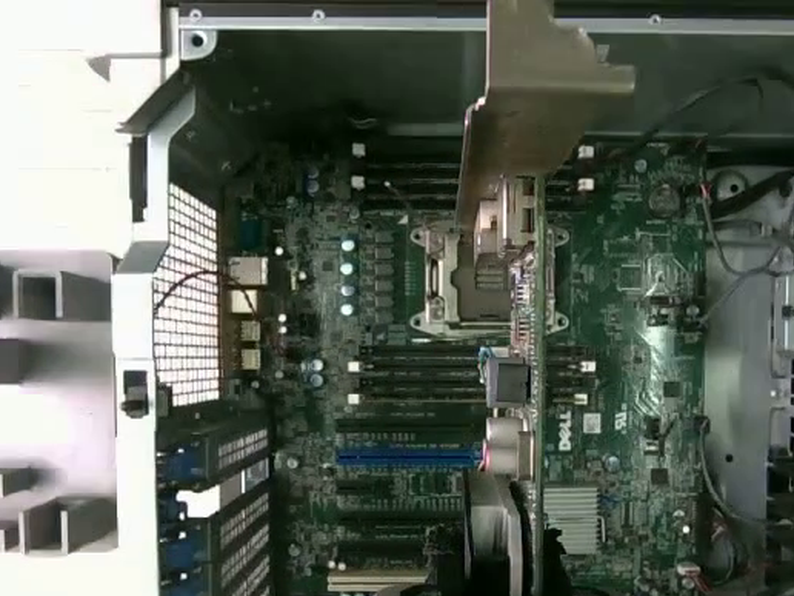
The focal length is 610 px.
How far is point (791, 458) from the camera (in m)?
0.396
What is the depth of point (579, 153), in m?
0.376
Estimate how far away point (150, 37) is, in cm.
24.1
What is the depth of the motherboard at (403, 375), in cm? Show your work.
Real size: about 30.1 cm
Edge pixels: (236, 375), (702, 375)
Size in the image = 702 - 236 = 466 px
Distance = focal length * real size / size in the image = 610 * 30.1 / 466 = 39.4 cm
